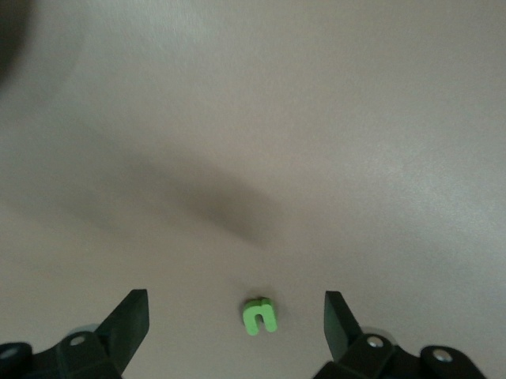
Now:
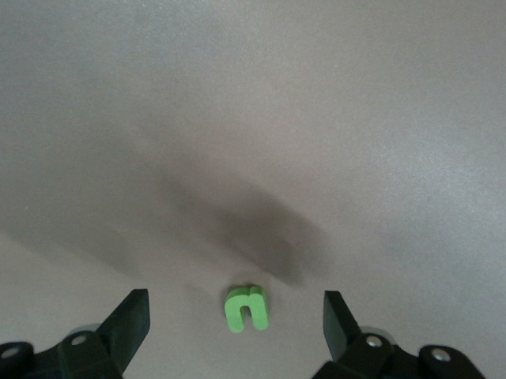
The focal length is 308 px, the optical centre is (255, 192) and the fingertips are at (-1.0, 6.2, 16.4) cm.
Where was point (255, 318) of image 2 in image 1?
[266, 323]
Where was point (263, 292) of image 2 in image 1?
[271, 302]
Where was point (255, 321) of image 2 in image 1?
[267, 325]
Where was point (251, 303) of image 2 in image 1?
[263, 312]
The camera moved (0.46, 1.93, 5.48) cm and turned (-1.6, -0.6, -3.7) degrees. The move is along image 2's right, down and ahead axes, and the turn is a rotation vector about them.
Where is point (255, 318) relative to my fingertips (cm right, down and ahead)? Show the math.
Same point in image 1: (266, 323)
Lens distortion: small
With the camera's turn undone = (266, 323) rotated by (1.6, 0.6, 3.7) degrees = (261, 314)
Disparity in x = 261 - 255 = 6 px, too small to triangulate
Depth ≈ 17.2 cm
Right of the camera = (x - centre x) * depth / focal length = (255 - 255) * 17.2 / 308 = 0.0 cm
Down from the camera = (y - centre y) * depth / focal length = (318 - 192) * 17.2 / 308 = 7.0 cm
From the fingertips = (right, down, depth) - fingertips = (0.0, 7.0, 17.2) - (-1.0, 6.2, 16.4) = (1.0, 0.8, 0.8) cm
Between the fingers? maybe
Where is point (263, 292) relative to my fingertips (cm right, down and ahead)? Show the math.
Same point in image 1: (271, 302)
Lens distortion: small
With the camera's turn undone = (271, 302) rotated by (1.6, 0.6, 3.7) degrees = (267, 293)
Disparity in x = 267 - 263 = 4 px, too small to triangulate
Depth ≈ 17.4 cm
Right of the camera = (x - centre x) * depth / focal length = (263 - 255) * 17.4 / 308 = 0.5 cm
Down from the camera = (y - centre y) * depth / focal length = (292 - 192) * 17.4 / 308 = 5.6 cm
From the fingertips = (right, down, depth) - fingertips = (0.5, 5.6, 17.4) - (-1.0, 6.2, 16.4) = (1.5, -0.6, 1.0) cm
Between the fingers? maybe
